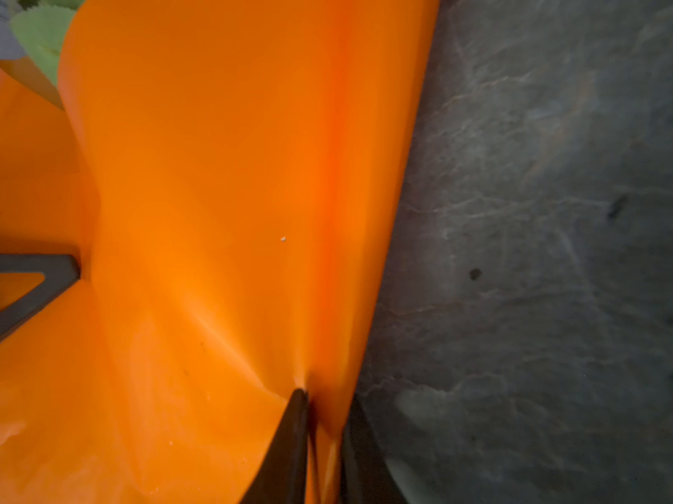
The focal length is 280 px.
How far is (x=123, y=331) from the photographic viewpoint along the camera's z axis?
13.6cm

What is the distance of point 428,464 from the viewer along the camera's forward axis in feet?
0.295

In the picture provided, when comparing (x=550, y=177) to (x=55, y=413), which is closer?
(x=550, y=177)

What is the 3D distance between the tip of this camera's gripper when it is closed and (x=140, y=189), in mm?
102

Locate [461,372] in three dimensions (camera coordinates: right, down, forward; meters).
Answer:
(0.036, 0.033, 0.085)

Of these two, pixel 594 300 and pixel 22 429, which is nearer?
pixel 594 300

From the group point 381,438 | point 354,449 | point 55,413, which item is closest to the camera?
point 354,449

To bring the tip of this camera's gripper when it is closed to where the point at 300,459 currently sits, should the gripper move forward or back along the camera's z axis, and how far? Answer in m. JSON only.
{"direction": "back", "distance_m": 0.028}

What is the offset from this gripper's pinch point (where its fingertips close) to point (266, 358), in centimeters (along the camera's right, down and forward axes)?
(-2.0, -1.0, 1.0)

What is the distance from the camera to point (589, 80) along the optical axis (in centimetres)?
7.1

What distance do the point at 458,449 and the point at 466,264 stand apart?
0.165ft

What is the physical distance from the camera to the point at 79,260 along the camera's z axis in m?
0.157

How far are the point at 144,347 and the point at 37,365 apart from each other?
0.087m

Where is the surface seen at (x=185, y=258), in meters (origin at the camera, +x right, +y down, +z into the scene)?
(-0.056, 0.002, 0.103)

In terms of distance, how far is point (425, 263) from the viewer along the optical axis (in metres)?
0.090

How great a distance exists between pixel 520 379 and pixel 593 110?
0.216 feet

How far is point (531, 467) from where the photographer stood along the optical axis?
7.8cm

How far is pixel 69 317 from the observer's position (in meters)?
0.153

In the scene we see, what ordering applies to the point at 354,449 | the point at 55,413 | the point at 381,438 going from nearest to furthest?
the point at 354,449, the point at 381,438, the point at 55,413

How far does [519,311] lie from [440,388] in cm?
3.1

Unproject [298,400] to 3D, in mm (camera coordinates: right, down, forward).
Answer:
(-11, 41, 84)

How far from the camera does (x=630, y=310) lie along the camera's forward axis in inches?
2.70

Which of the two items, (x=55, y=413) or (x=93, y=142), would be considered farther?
(x=55, y=413)

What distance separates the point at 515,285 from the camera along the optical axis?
0.079 m

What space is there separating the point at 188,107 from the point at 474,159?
0.095 meters

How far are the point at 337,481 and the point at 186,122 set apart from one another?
0.114 metres

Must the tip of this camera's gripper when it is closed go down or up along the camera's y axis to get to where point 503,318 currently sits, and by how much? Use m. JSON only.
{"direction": "up", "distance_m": 0.031}
